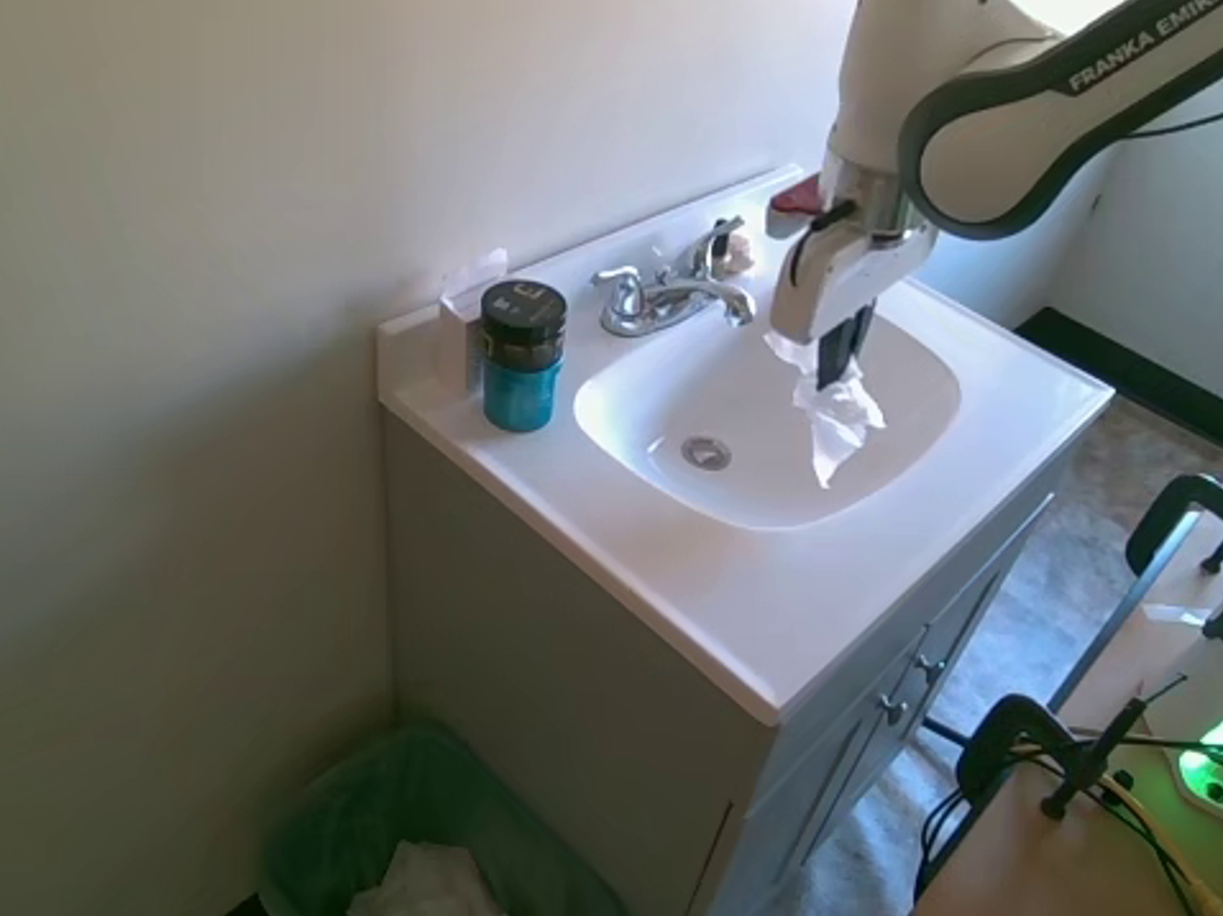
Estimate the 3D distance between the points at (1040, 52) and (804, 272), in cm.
20.0
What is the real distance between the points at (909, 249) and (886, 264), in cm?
3.6
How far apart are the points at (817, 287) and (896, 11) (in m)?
0.184
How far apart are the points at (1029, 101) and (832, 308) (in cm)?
22.5
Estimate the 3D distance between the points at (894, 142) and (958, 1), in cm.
9.4
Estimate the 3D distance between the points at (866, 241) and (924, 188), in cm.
13.9
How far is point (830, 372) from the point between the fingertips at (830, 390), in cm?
2.8
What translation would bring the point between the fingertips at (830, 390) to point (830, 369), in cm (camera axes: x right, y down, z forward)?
-0.5, -1.5, -2.6
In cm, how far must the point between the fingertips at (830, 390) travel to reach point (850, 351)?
4.8
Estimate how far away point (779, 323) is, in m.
0.752
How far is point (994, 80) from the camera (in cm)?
57.2
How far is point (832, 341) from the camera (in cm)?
83.1
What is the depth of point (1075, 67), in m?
0.544
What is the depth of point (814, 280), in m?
0.719
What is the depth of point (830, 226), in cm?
72.1
